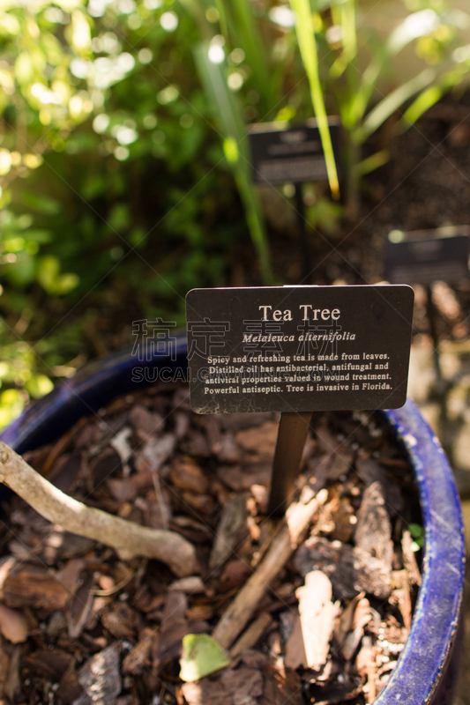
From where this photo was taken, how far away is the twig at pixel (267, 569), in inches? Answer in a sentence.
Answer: The distance between the lens and the twig at pixel (267, 569) is 12.1 in.
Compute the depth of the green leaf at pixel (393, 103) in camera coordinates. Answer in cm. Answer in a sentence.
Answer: The green leaf at pixel (393, 103) sits 60.4 cm from the camera.
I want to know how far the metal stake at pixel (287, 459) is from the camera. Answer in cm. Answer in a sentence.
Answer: In this image, the depth of the metal stake at pixel (287, 459) is roughly 29.0 cm.
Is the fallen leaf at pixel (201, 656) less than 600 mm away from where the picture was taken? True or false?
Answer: True
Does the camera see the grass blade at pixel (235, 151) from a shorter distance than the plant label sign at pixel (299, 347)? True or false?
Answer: False
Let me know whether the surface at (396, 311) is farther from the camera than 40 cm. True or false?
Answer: False
